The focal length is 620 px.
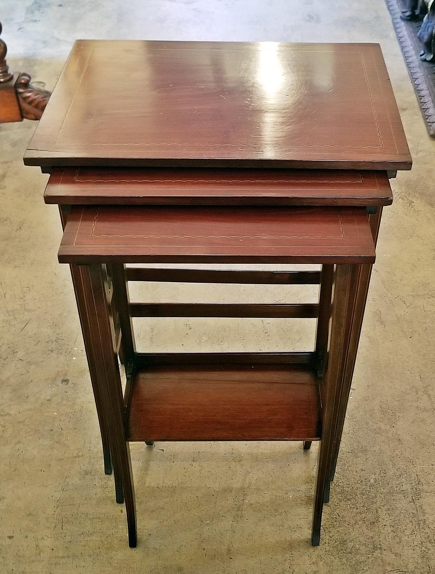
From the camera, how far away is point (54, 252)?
2.03m

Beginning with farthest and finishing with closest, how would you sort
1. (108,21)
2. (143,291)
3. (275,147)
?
(108,21) > (143,291) > (275,147)

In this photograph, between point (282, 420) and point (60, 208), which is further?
point (282, 420)

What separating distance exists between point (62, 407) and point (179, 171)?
0.87 meters

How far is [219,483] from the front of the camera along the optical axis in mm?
1420

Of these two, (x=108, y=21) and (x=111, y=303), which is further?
(x=108, y=21)

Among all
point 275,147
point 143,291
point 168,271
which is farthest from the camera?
point 143,291

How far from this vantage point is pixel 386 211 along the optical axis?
221 cm

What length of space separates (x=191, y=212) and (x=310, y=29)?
2674mm

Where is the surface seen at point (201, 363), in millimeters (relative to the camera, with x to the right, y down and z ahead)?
(-33, 159, 1286)

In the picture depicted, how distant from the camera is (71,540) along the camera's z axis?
1.31 metres

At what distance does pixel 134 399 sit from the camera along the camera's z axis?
1.22 metres

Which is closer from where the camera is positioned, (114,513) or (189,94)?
(189,94)

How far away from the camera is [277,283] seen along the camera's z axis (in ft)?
4.62

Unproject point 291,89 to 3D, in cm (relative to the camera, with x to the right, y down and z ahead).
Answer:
(13, -34, 108)

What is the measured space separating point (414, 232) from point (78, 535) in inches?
56.4

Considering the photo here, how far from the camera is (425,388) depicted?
161 centimetres

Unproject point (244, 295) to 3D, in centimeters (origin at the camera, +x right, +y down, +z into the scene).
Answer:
(8, 3, 191)

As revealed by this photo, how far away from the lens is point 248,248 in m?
0.85

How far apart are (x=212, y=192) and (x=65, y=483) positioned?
86cm

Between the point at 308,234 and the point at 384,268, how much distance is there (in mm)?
1165

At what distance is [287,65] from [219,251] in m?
0.49

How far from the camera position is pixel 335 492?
55.1 inches
